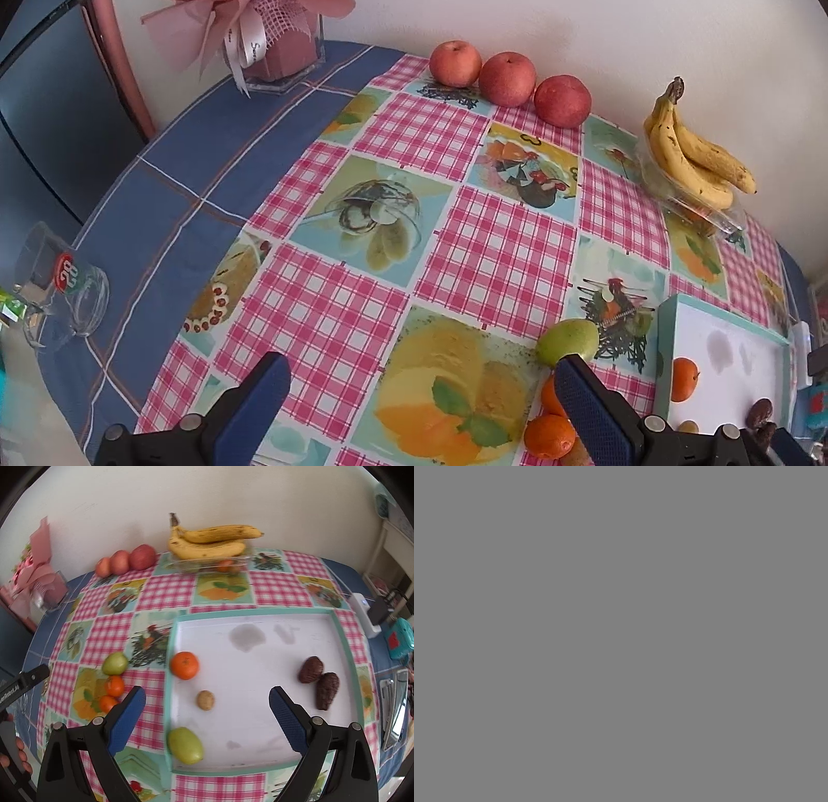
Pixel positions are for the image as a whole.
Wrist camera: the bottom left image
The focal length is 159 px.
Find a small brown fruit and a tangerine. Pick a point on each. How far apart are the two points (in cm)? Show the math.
Small brown fruit: at (205, 699), depth: about 19.0 cm
Tangerine: at (184, 665), depth: about 20.4 cm
Gap in the image plane: about 5.1 cm
Depth gap = 20.4 - 19.0 = 1.4 cm
Distance = sqrt(gap in the image plane^2 + depth gap^2) = sqrt(5.1^2 + 1.4^2) = 5.3 cm
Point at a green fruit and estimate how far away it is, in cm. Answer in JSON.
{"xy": [185, 745], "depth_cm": 15.4}
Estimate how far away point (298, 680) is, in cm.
20.4
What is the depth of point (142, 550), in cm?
35.2
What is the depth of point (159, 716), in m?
0.21
